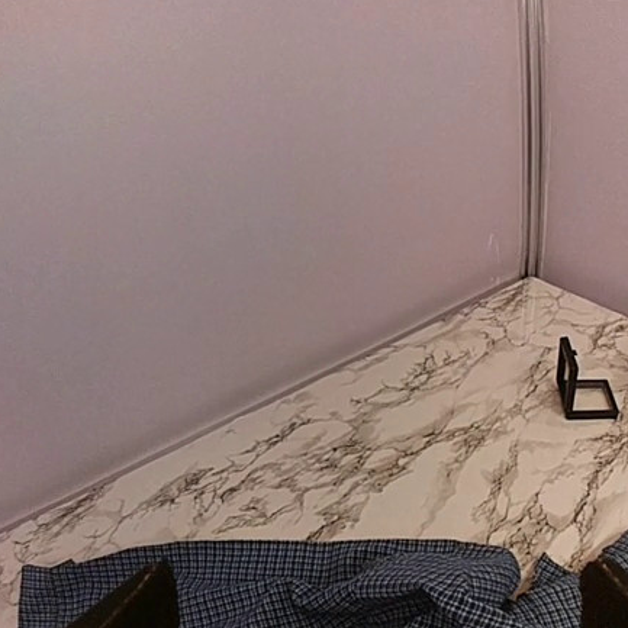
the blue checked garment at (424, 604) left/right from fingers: Right: 3.0 cm
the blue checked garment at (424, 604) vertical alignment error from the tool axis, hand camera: Down: 18.1 cm
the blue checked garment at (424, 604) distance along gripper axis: 12.2 cm
